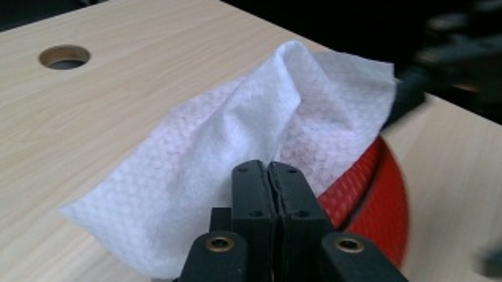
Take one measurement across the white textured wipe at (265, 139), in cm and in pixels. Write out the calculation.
Actual span ≈ 13.1 cm
Edge pixels: (98, 238), (390, 66)
Span in pixels = √((390 - 98)² + (238 - 66)²) = 339 px
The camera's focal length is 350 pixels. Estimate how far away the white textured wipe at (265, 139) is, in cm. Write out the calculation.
Distance from the camera = focal length × actual span / span in pixels = 350 × 13.1 / 339 = 13.5 cm
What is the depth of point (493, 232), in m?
0.266
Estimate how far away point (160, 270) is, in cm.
13.3
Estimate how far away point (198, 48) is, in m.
0.399
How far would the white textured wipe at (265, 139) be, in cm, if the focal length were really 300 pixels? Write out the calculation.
Distance from the camera = focal length × actual span / span in pixels = 300 × 13.1 / 339 = 11.6 cm
